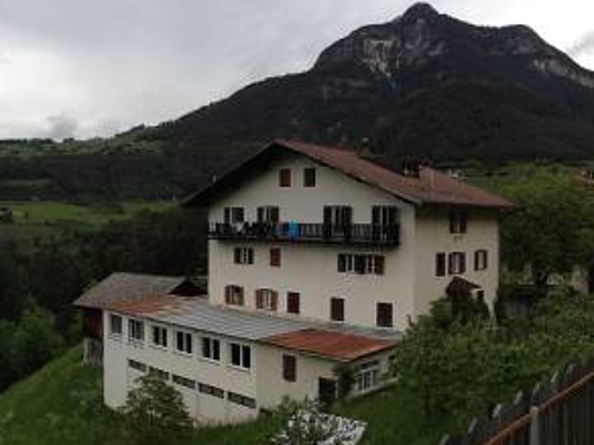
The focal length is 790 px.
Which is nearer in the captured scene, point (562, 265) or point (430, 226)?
point (430, 226)

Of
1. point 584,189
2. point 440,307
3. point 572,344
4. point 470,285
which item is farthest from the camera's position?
point 584,189

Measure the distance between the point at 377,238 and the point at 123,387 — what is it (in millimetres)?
18575

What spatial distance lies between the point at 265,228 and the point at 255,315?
4.78 meters

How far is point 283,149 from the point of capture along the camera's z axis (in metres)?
43.5

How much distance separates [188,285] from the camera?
60198 mm

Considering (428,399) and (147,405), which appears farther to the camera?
(147,405)

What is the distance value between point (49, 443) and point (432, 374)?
2753 cm

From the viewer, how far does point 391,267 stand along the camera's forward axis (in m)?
38.7

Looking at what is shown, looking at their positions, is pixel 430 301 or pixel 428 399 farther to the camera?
pixel 430 301

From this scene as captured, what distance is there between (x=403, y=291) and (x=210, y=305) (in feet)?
46.2

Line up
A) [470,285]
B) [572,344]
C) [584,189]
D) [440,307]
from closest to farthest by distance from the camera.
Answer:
[572,344] < [440,307] < [470,285] < [584,189]

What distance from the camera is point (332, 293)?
136ft

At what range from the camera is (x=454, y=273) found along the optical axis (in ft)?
135

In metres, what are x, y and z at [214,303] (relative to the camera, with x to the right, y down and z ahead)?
(-4.57, 4.79, 48.65)

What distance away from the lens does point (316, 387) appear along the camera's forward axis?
35.4 m

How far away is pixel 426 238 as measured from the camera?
38.6 metres

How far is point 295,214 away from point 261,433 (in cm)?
1289

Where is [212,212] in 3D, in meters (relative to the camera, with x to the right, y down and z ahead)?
(-4.69, -0.59, 48.84)

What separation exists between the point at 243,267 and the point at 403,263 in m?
11.8

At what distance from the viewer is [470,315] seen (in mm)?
33348

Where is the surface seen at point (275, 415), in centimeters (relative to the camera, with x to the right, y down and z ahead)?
(-74, 786, 3305)

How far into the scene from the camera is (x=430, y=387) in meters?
24.4
